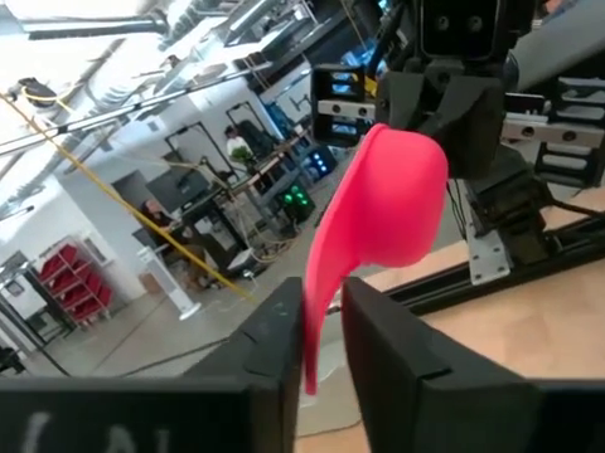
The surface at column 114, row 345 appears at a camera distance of 4.83 m.
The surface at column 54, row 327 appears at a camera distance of 4.88 m.
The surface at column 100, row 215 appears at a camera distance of 5.05 m.
